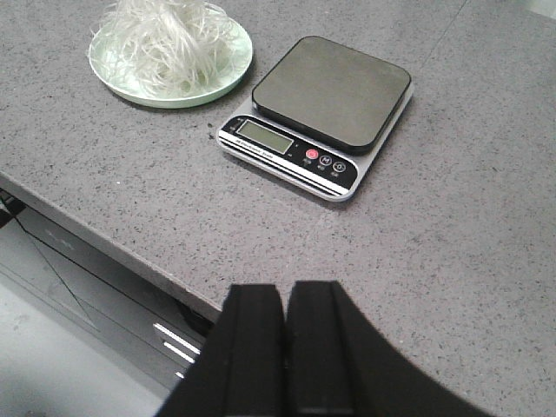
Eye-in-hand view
Tell me the width of the scale @ x=314, y=125 in the real world. Give it in cm. Digits only.
14.1
what depth is the scale @ x=314, y=125 at
Give it in cm. Digits only.
41.6
